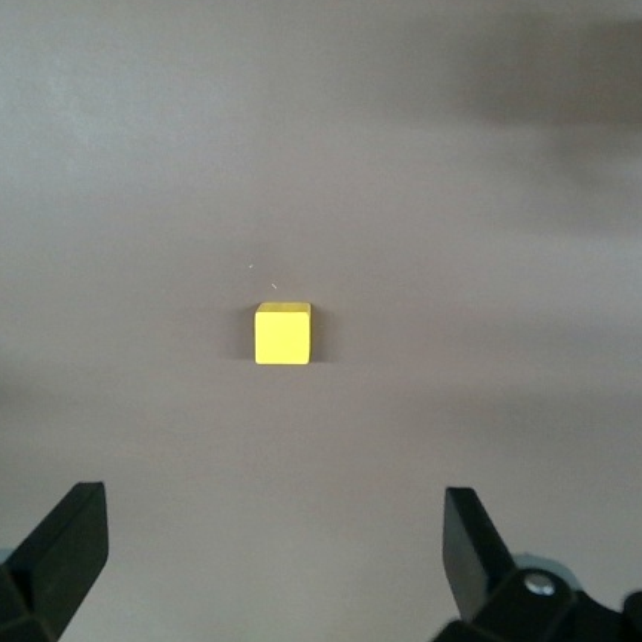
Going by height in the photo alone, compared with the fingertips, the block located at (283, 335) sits higher.
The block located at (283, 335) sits 366 millimeters from the gripper's fingertips.
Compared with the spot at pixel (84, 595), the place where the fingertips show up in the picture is higher.
